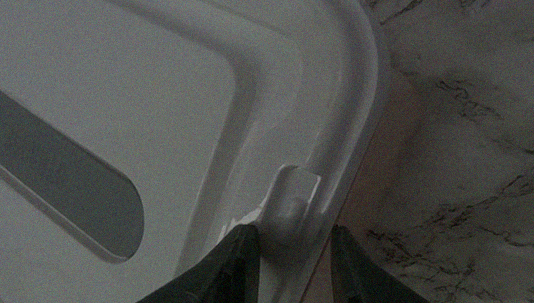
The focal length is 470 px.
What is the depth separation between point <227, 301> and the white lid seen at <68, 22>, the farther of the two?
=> 102 millimetres, approximately.
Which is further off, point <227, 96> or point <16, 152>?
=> My answer is point <16, 152>.
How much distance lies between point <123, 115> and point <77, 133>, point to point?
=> About 27 millimetres.
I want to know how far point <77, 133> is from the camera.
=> Approximately 195 millimetres.
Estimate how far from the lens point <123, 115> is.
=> Its depth is about 180 millimetres.
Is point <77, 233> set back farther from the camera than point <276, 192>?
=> Yep.
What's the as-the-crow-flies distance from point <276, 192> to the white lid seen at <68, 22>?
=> roughly 117 millimetres
